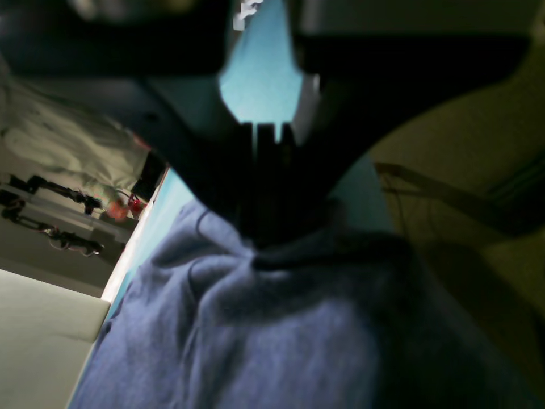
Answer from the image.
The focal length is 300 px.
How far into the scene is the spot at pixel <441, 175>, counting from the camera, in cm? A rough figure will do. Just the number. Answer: 93
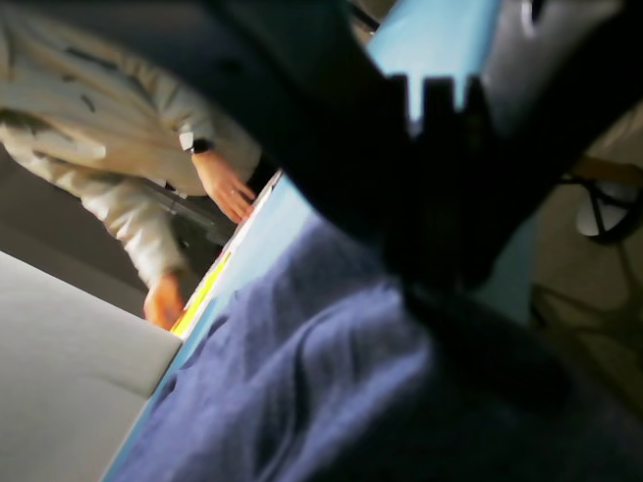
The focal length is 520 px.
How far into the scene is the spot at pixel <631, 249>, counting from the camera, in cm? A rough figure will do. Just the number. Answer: 102
